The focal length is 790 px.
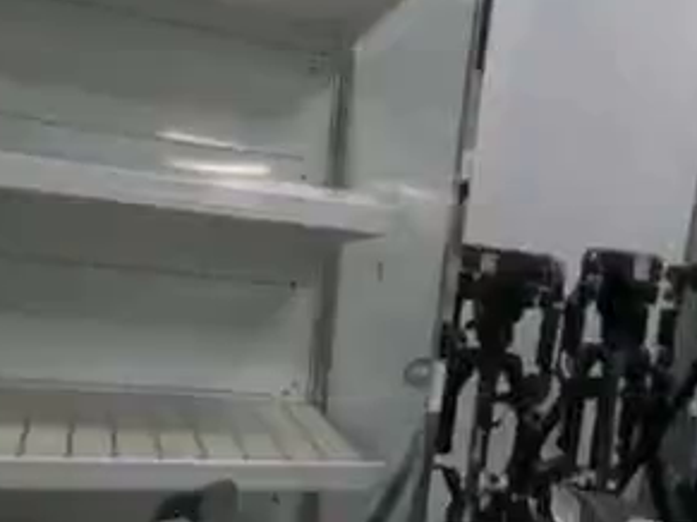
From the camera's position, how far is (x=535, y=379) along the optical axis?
3.983ft

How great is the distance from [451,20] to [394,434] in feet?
2.369

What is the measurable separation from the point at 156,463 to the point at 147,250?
1.471 ft

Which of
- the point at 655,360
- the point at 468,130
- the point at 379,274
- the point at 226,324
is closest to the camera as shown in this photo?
the point at 468,130

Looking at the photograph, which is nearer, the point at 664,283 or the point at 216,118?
the point at 216,118

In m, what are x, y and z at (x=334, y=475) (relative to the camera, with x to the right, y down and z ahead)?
(-0.020, 0.295, 1.072)

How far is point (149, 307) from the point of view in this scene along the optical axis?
1.352 meters

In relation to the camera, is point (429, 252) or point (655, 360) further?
point (655, 360)

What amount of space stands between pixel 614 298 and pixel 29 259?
3.318 ft

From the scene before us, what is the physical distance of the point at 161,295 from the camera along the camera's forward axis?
1.357 metres

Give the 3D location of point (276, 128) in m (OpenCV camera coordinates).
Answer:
(-0.129, -0.237, 1.440)

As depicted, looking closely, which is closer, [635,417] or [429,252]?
[429,252]

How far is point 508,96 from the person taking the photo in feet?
5.919

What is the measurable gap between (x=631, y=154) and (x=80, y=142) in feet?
4.263

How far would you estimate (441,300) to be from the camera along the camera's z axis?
1010mm

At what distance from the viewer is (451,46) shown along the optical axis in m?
1.059

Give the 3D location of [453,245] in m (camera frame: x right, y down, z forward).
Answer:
(0.134, -0.019, 1.012)

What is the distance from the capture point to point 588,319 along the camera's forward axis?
57.55 inches

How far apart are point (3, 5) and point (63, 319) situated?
50.9 centimetres

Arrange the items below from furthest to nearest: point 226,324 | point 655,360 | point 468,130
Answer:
point 655,360 → point 226,324 → point 468,130

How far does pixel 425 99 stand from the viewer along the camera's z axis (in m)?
1.114

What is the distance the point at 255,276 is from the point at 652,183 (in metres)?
1.113

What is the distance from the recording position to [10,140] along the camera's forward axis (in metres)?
1.294
